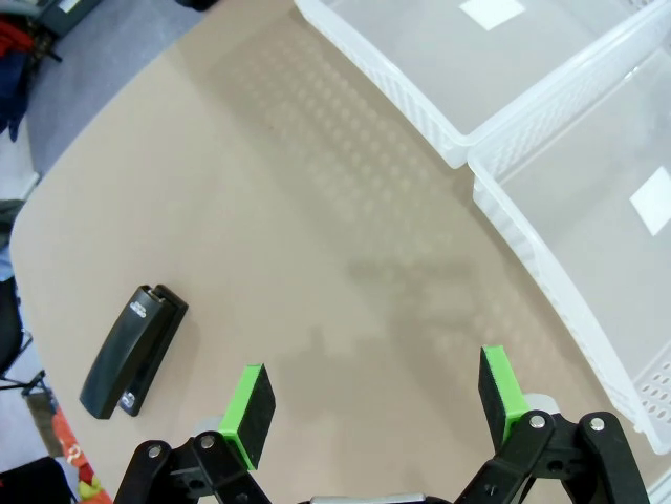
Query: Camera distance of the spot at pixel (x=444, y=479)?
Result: Maybe 0.233 meters.
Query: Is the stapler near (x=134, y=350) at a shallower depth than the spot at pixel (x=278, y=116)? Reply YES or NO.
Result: YES
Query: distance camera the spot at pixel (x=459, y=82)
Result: The camera is 0.257 meters from the spot at pixel (x=459, y=82).
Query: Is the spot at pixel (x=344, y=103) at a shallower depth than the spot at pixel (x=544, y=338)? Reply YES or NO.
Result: NO
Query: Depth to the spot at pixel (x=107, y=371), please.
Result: Roughly 0.239 meters.
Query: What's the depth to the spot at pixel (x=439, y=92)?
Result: It's roughly 0.259 meters from the lens.
